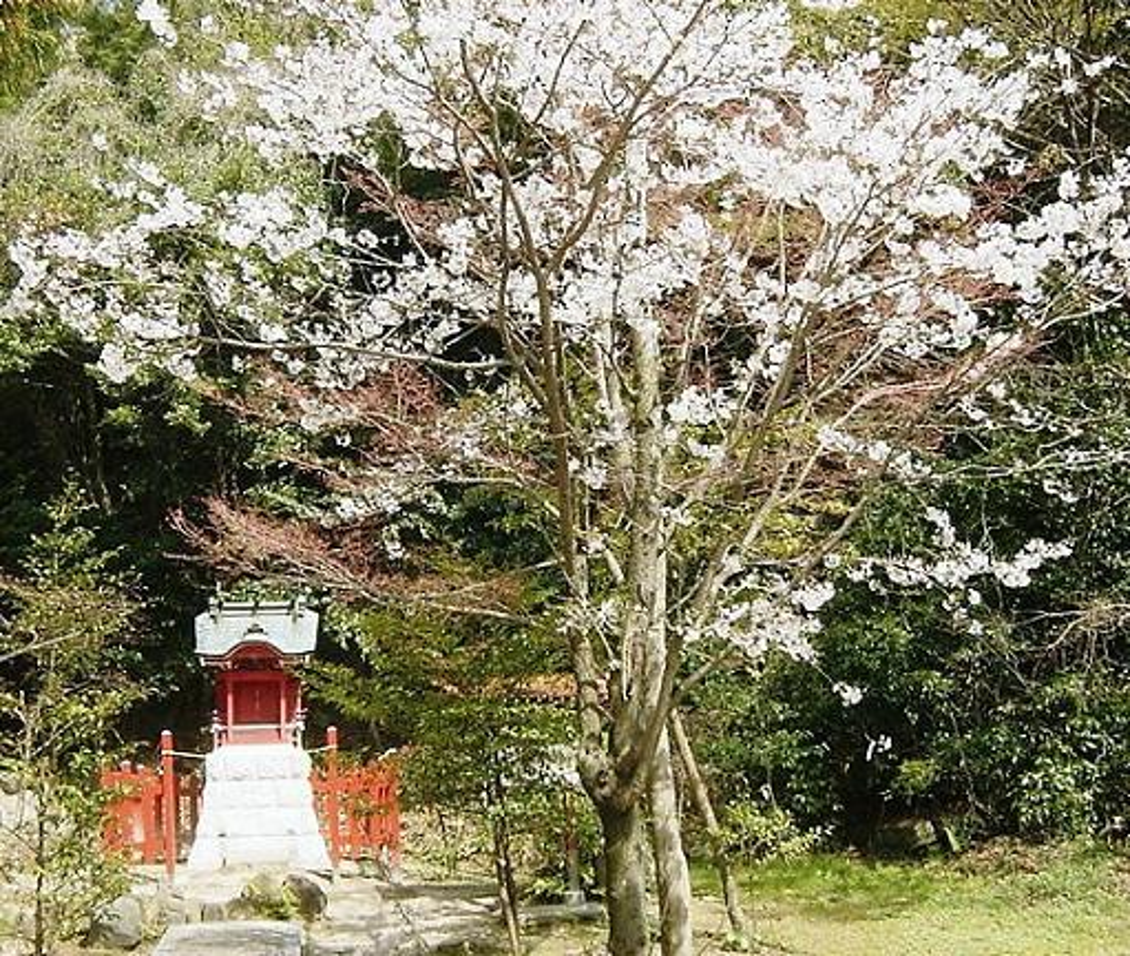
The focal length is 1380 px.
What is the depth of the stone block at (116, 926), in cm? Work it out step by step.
Opposite edges: (91, 923), (144, 923)
Physical size: about 27.0 cm
Apparent size = 144 - 91 = 53 px
Distance = focal length * physical size / apparent size = 1380 * 27.0 / 53 = 703.0 cm
